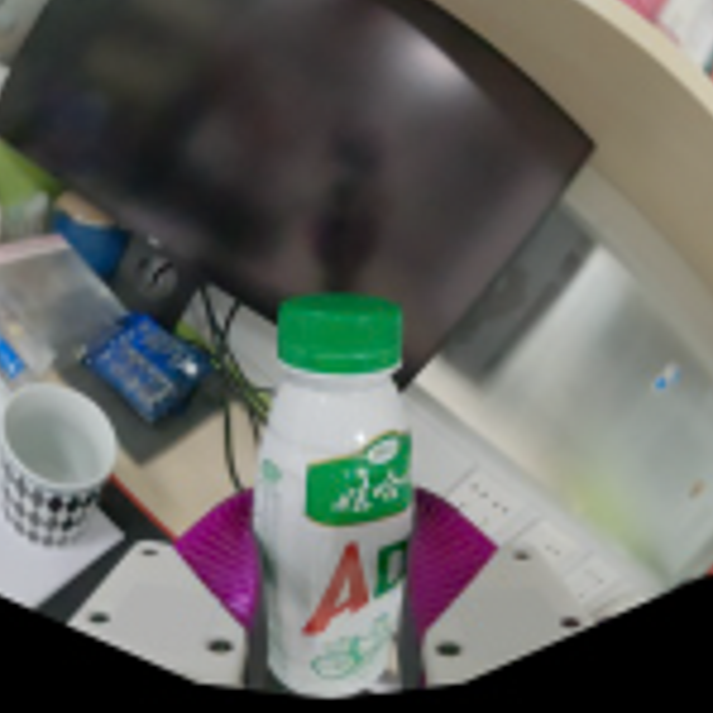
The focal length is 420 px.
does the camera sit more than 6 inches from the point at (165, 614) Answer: no
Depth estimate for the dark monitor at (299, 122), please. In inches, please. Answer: 11.7 inches
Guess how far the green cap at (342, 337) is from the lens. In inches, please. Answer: 3.9 inches
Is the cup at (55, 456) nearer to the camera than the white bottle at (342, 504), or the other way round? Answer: the white bottle
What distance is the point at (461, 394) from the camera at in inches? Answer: 18.3 inches
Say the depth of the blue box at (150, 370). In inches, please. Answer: 14.9 inches
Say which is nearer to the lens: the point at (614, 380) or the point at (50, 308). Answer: the point at (50, 308)
